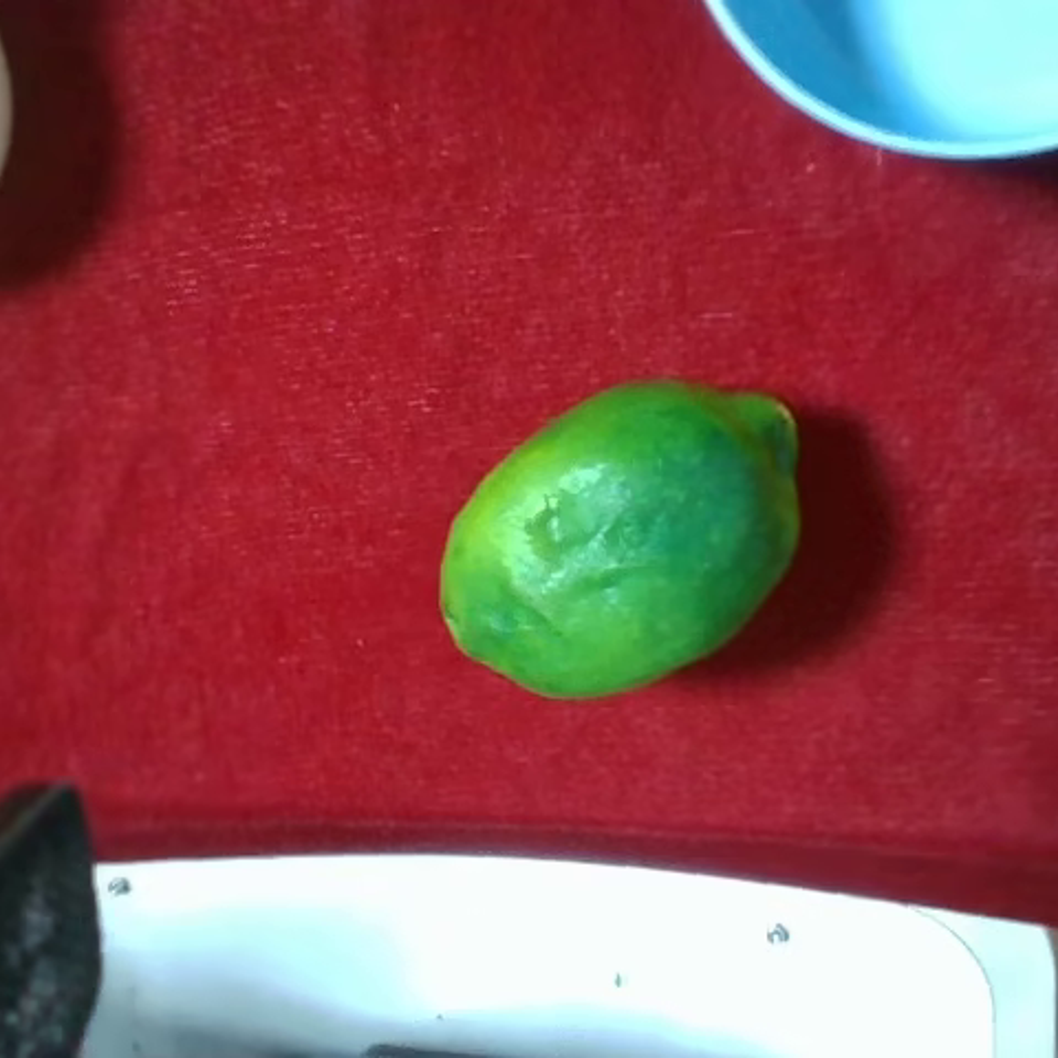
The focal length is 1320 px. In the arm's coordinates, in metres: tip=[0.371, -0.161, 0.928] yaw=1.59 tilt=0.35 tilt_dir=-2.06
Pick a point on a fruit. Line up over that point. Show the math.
Fruit: at (622, 545)
Spot straight below the gripper: (839, 478)
Error right in the image ≈ -0.036 m
Error up in the image ≈ -0.004 m
Image right, in the arm's axes = (cos(yaw), sin(yaw)) = (cos(1.59), sin(1.59)) = (-0.019, 1.000)
Image up, in the arm's axes = (-sin(yaw), cos(yaw)) = (-1.000, -0.019)
Move = error right · image right + error up · image up = -0.036 · (-0.019, 1.000) + (-0.004) · (-1.000, -0.019) = (0.005, -0.036) m
Goal = tip + move = (0.371, -0.161) + (0.005, -0.036) = (0.376, -0.197) m
Distance to move = √(0.005² + (-0.036)²) = 0.036 m
Lined up to begin with (within 0.02 m)? 0.036 ≥ 0.02, so no
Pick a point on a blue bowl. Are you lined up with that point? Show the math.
Blue bowl: at (940, 78)
Spot straight below the gripper: (839, 478)
Error right in the image ≈ 0.017 m
Error up in the image ≈ 0.088 m
Image right, in the arm's axes = (cos(yaw), sin(yaw)) = (cos(1.59), sin(1.59)) = (-0.019, 1.000)
Image up, in the arm's axes = (-sin(yaw), cos(yaw)) = (-1.000, -0.019)
Move = error right · image right + error up · image up = 0.017 · (-0.019, 1.000) + 0.088 · (-1.000, -0.019) = (-0.088, 0.015) m
Goal = tip + move = (0.371, -0.161) + (-0.088, 0.015) = (0.283, -0.146) m
Distance to move = √((-0.088)² + 0.015²) = 0.089 m
Lined up (within 0.02 m)? 0.089 ≥ 0.02, so no
